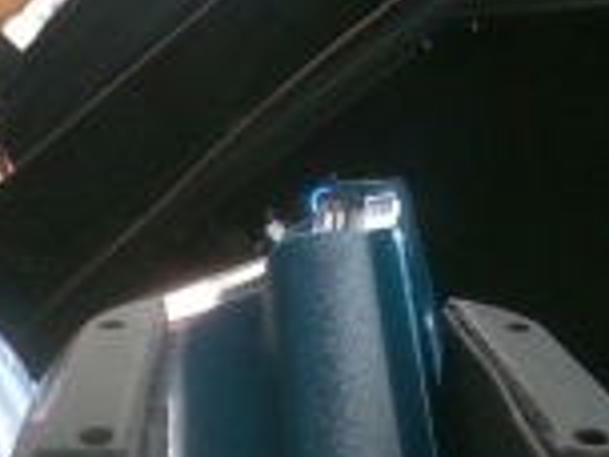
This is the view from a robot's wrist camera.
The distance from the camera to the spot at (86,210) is 5 ft.
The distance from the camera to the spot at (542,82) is 5 ft.
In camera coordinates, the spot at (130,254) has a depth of 5 ft.
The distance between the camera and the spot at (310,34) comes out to 5 ft.
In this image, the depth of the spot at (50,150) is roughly 4 ft.
